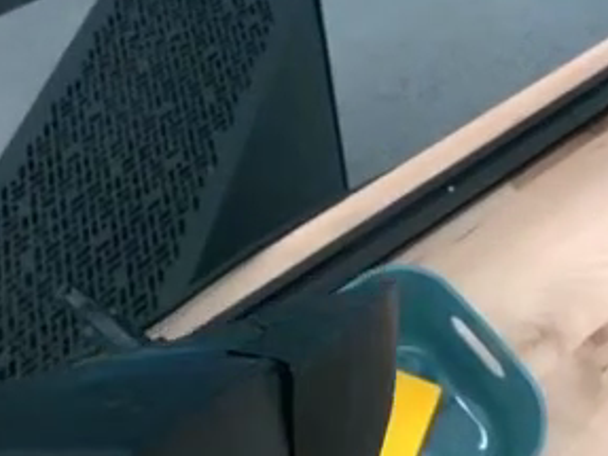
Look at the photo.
Q1. Let me check the distance from the point at 589,136 to the point at 18,348.
1) 20.4 inches
2) 12.5 inches
3) 7.7 inches
A1. 1)

Q2. Which of the point at 130,96 and the point at 18,348 is the camera farther from?
1) the point at 18,348
2) the point at 130,96
A2. 2)

Q3. From this vantage point, how far off is the point at 562,181?
1) 14.7 inches
2) 8.5 inches
A3. 1)

